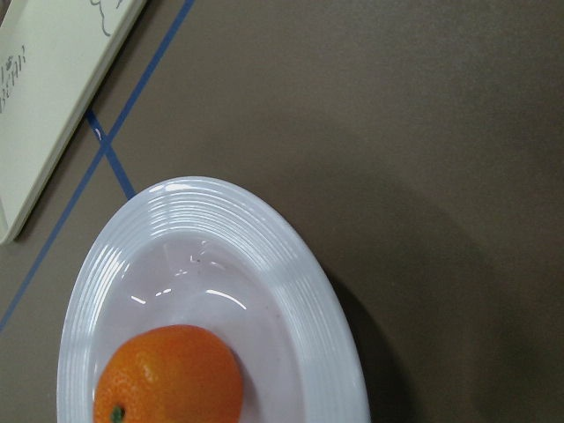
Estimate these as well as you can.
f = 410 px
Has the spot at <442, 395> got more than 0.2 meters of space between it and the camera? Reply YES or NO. NO.
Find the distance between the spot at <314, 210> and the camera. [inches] 8.2 inches.
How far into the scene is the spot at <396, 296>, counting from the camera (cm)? 17.7 centimeters.
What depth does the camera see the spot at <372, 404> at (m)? 0.177 meters.
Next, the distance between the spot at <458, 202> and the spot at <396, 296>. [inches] 1.9 inches.
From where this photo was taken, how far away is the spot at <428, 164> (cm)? 17.6 centimeters.
